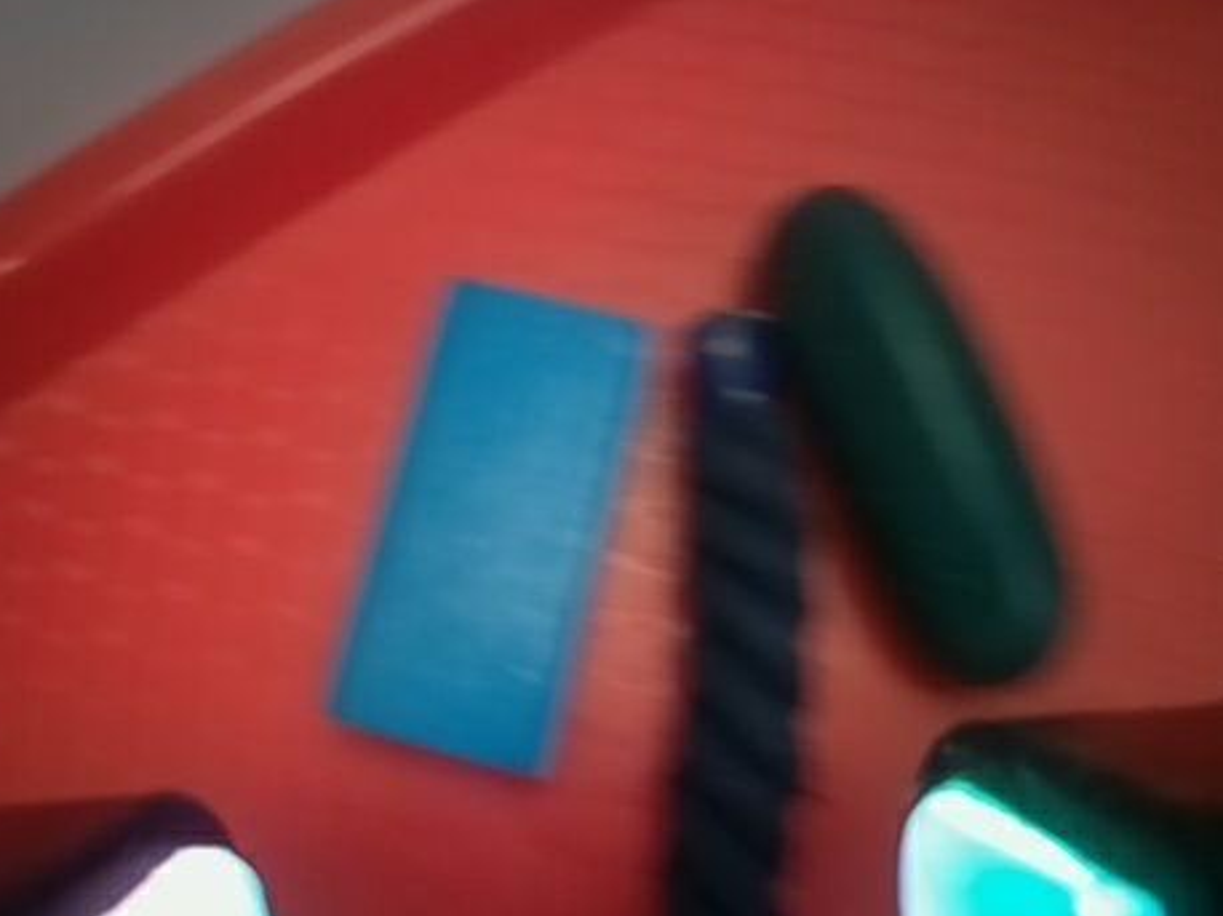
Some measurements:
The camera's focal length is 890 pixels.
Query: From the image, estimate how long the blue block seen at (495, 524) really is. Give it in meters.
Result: 0.061
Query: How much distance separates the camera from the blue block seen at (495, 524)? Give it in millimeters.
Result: 115
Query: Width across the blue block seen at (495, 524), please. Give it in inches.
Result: 1.1
